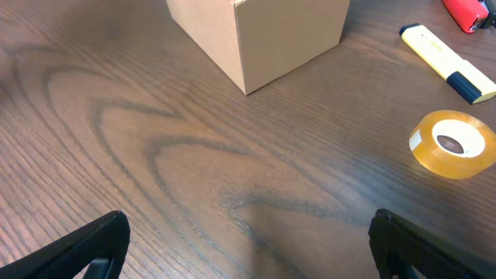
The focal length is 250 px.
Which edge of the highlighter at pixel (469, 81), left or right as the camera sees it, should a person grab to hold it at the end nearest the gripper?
left

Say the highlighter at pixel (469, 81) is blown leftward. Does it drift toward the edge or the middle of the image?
the middle

